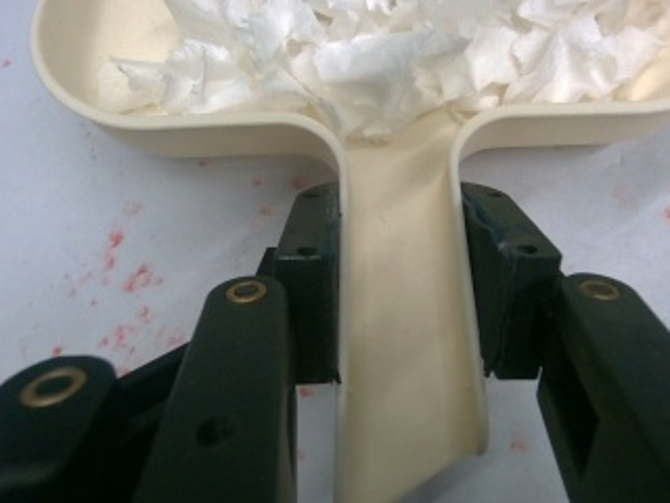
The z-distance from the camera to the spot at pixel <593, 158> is 12 cm.
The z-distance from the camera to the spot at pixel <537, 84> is 10 cm.
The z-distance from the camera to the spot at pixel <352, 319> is 10 cm.
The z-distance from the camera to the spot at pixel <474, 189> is 10 cm.
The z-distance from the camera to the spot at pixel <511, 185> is 12 cm.
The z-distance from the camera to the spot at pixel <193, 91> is 11 cm.
